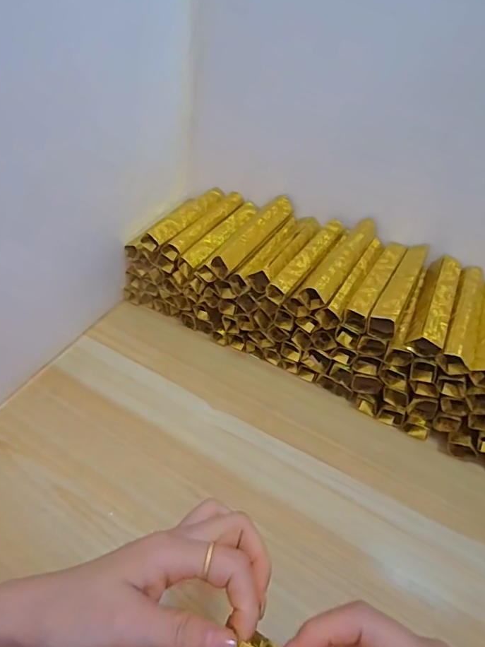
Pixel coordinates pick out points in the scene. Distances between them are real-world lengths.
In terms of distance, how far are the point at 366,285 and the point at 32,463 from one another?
0.344 metres

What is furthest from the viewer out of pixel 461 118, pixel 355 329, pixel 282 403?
pixel 461 118

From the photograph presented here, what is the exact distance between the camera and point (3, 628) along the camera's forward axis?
202 mm

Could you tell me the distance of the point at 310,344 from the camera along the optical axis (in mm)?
422

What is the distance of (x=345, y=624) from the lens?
0.201 meters

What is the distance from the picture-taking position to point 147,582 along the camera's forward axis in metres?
0.205

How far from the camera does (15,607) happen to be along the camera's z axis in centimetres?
20.9

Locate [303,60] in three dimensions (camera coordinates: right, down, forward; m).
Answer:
(0.073, -0.315, 0.502)

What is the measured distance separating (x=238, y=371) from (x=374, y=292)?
6.31 inches

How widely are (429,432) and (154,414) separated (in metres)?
0.263

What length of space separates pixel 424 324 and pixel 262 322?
15.3 centimetres

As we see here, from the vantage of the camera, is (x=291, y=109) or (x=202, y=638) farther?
(x=291, y=109)

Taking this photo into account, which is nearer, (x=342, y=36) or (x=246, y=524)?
(x=246, y=524)

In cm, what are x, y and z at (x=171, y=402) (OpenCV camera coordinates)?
(-7.3, 7.9, 42.5)

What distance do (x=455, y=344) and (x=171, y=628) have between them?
0.289 metres

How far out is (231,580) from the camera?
0.208 metres

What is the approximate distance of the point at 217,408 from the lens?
0.426 meters

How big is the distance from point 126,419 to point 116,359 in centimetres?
7.4

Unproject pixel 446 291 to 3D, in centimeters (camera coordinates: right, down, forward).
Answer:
(18.6, -3.0, 39.9)

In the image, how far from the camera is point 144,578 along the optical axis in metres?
0.206

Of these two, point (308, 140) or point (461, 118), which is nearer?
point (308, 140)

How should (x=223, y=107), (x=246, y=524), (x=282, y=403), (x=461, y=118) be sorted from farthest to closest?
(x=461, y=118)
(x=223, y=107)
(x=282, y=403)
(x=246, y=524)

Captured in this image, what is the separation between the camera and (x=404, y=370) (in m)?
0.380
